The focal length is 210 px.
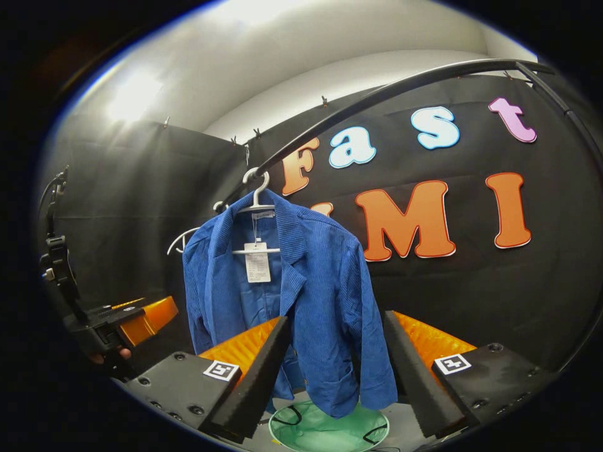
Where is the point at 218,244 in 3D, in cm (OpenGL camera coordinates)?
(-17.2, -4.2, -38.7)

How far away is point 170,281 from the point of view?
2.640 feet

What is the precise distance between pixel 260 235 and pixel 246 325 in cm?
23.9

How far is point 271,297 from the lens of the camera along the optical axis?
42.1 centimetres

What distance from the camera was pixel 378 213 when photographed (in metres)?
0.75

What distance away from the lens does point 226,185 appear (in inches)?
48.16

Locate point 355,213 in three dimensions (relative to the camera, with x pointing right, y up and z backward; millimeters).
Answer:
(225, 62, -821)

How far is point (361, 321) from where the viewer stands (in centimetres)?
34.7

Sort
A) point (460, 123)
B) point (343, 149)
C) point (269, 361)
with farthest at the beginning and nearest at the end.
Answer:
1. point (343, 149)
2. point (460, 123)
3. point (269, 361)

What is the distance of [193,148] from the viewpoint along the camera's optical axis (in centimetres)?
107.1

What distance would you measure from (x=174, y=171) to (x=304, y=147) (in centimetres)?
78.0

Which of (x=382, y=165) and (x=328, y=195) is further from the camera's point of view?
(x=328, y=195)

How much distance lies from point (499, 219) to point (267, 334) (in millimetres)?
787

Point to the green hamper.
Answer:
[329, 430]

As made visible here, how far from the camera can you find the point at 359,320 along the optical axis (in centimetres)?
34.9

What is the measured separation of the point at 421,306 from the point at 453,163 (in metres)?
0.65

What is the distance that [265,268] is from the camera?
1.364ft

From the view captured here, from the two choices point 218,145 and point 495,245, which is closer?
point 495,245
